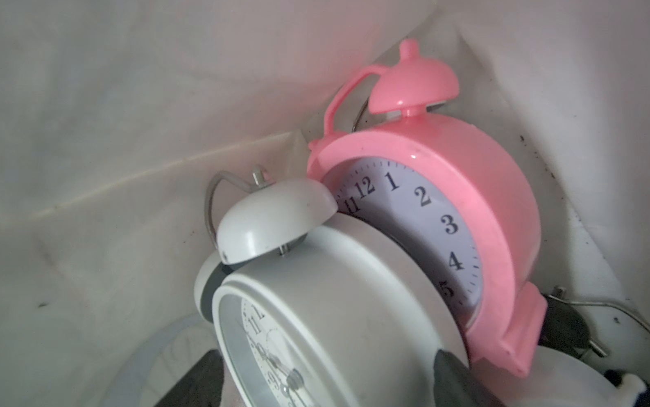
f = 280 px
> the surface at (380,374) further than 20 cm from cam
No.
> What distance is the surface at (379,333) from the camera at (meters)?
0.10 m.
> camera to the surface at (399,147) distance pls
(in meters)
0.11 m.
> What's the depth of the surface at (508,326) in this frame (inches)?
4 in.
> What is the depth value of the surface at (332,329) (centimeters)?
9 cm.
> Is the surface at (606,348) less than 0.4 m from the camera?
Yes.
